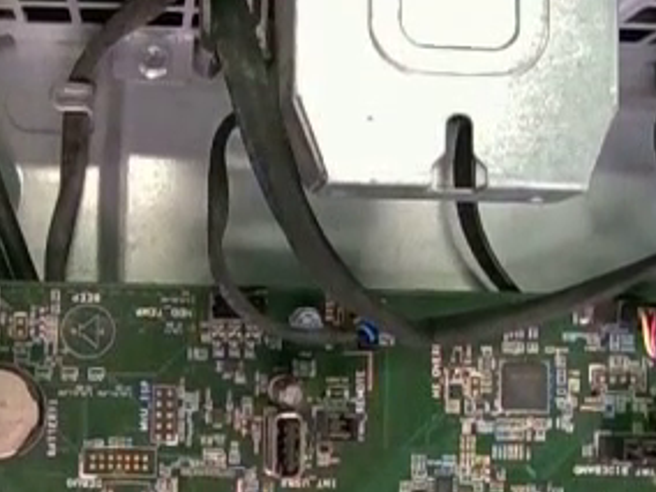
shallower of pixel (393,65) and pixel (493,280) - Pixel (393,65)
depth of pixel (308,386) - 8.4 inches
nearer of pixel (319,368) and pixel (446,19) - Pixel (446,19)
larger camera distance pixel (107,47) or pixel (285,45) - Pixel (107,47)
